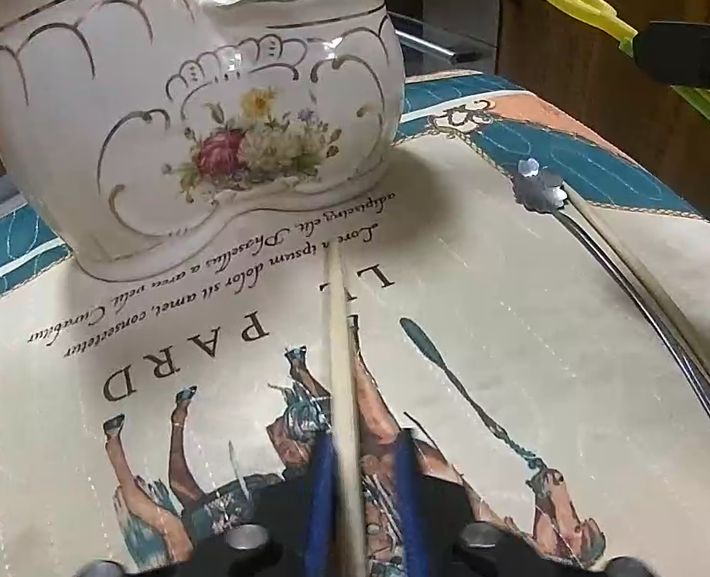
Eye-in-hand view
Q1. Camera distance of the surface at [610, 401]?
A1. 13.1 centimetres

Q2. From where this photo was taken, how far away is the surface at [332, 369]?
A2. 14.7 centimetres

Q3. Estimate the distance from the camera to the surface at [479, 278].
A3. 17.4 centimetres

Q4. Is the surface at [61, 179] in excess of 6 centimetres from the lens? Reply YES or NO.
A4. YES

